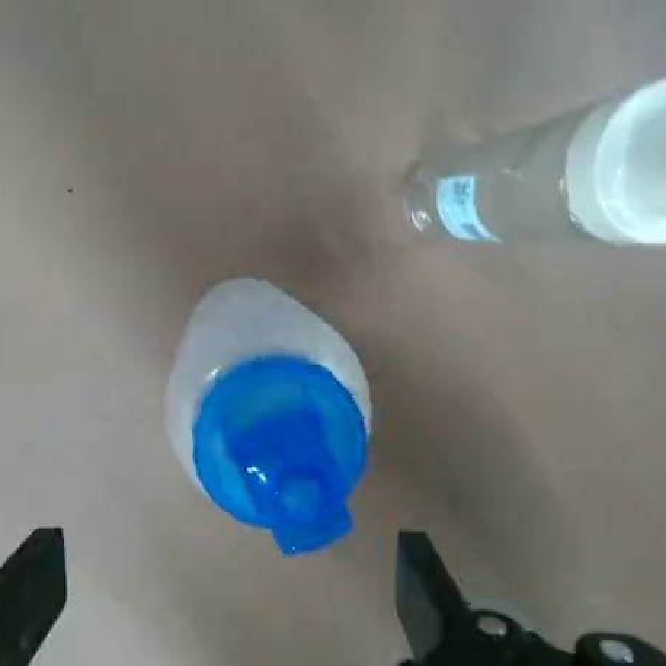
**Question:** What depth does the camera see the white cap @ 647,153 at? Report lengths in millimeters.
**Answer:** 197 mm.

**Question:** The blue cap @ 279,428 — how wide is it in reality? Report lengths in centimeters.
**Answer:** 5.9 cm.

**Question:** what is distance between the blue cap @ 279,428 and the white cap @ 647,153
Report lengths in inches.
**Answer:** 6.4 in.

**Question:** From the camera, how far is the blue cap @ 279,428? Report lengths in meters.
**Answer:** 0.188 m.

